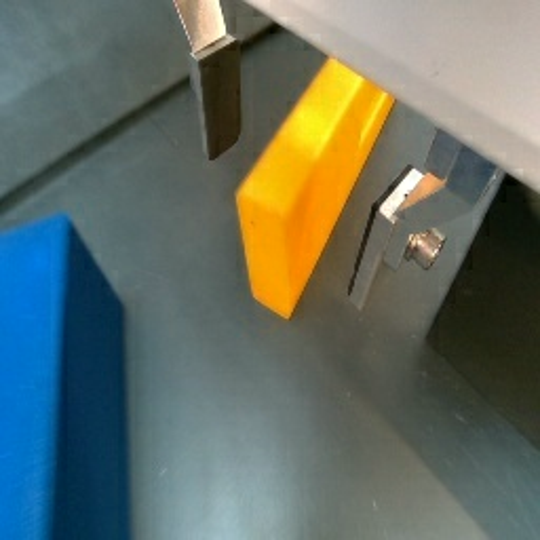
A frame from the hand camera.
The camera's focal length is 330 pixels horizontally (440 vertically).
Query: Can you tell how far the surface at (197, 152) is from the camera?
Result: 214 millimeters
Query: Can you tell how far the surface at (81, 89) is from the camera?
Result: 216 millimeters
Query: Can you tell how far the surface at (180, 123) is from the camera?
Result: 231 millimeters
Query: Can you tell how far the surface at (513, 241) is from the camera?
Result: 93 millimeters
Query: Can you tell how far the surface at (262, 138) is from the camera?
Result: 215 millimeters
Query: Can you tell how far the surface at (465, 279) is from the camera?
Result: 112 millimeters
